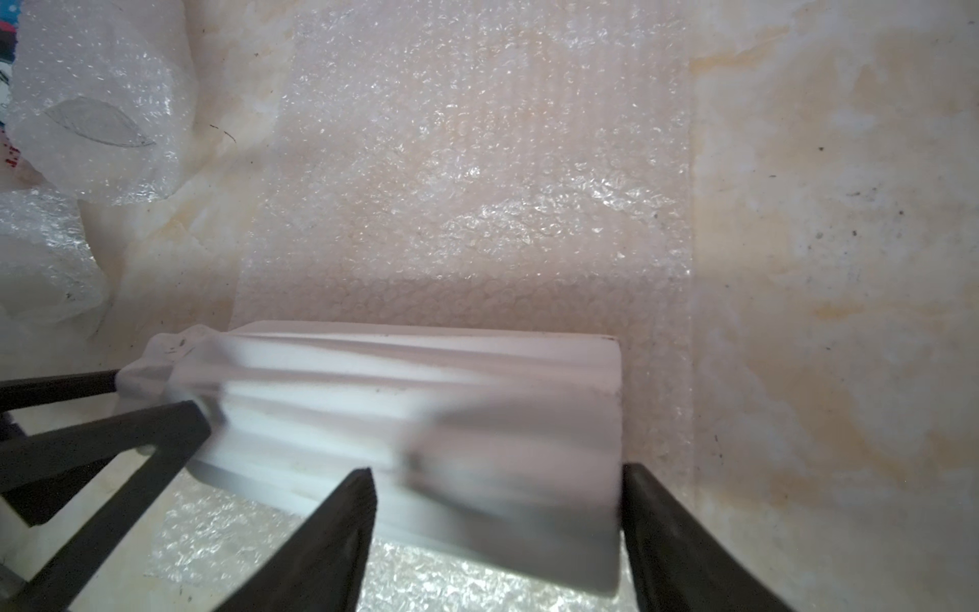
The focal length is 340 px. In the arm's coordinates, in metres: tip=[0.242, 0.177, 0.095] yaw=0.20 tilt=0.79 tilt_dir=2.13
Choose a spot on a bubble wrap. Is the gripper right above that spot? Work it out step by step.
Bubble wrap: pixel (477, 151)
Going straight down, the gripper lands at: (551, 452)
Gap right in the picture ≈ -0.040 m
Gap up in the picture ≈ 0.170 m
Picture right, in the arm's axes = (cos(yaw), sin(yaw)) = (cos(0.20), sin(0.20)) = (0.980, 0.199)
Picture up, in the arm's axes = (-sin(yaw), cos(yaw)) = (-0.199, 0.980)
Move = gap right × picture right + gap up × picture up = -0.040 × (0.980, 0.199) + 0.170 × (-0.199, 0.980) = (-0.073, 0.159) m
New position = tip + move = (0.242, 0.177) + (-0.073, 0.159) = (0.169, 0.336) m
Length of the move = √((-0.073)² + 0.159²) = 0.175 m
Lined up (within 0.02 m)? 0.175 ≥ 0.02, so no
